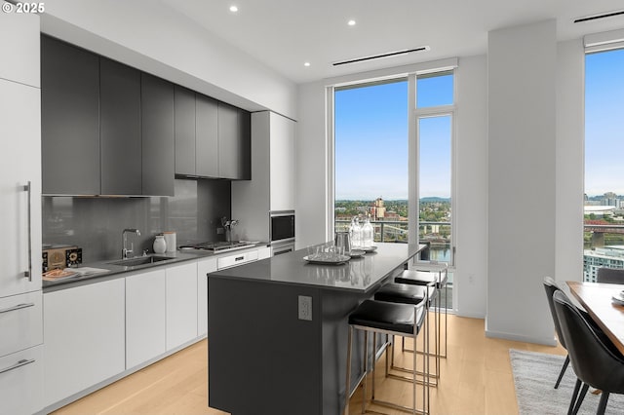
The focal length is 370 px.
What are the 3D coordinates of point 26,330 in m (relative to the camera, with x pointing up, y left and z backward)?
(-0.74, 1.72, -2.24)

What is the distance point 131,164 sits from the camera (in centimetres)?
324

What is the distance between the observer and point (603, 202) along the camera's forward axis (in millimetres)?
4012

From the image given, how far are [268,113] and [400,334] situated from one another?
3.47 metres

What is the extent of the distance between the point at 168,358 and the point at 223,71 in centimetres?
285

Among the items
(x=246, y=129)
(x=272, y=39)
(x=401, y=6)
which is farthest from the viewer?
(x=246, y=129)

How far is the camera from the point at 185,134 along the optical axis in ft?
12.6

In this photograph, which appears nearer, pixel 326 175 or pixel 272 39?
pixel 272 39

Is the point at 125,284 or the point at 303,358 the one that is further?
the point at 125,284

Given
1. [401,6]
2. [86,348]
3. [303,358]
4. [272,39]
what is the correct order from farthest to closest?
[272,39]
[401,6]
[86,348]
[303,358]

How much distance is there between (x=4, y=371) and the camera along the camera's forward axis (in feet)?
6.91

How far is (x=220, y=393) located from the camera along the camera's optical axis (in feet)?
7.46

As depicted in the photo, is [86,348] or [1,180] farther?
[86,348]

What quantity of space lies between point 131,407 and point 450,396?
223 centimetres

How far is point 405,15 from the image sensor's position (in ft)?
11.3

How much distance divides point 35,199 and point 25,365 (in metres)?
1.01

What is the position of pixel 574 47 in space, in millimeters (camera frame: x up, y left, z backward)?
(1724, -2824, -3998)

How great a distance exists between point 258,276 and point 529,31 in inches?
141

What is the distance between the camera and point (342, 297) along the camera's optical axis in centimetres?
238

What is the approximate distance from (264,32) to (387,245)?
2.47 metres

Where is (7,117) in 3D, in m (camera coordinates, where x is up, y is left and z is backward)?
(0.52, 1.77, -2.16)

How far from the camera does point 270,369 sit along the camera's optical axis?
2137 millimetres

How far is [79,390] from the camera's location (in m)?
2.56
